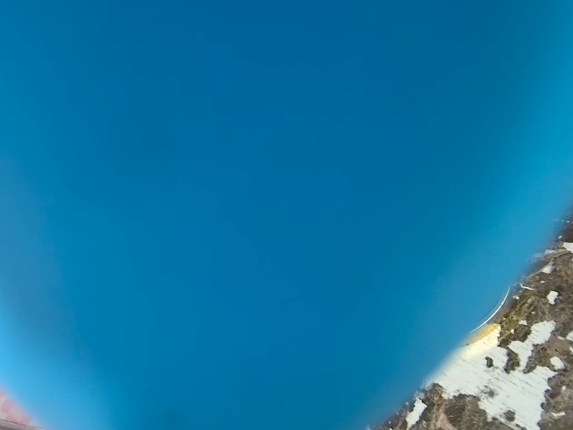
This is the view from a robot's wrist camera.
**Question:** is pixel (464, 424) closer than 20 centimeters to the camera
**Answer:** no

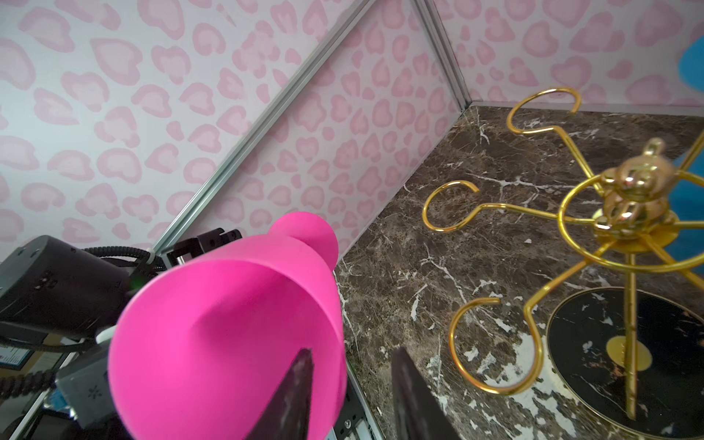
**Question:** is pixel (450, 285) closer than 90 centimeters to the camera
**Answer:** yes

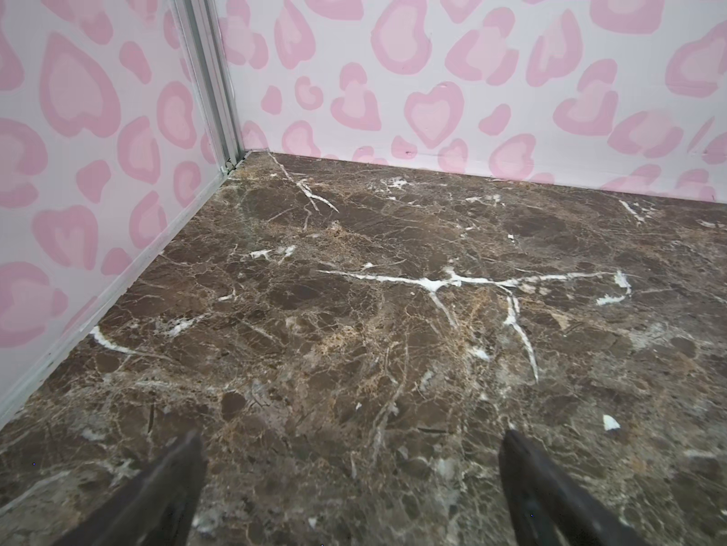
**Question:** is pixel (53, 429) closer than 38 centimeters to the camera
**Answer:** yes

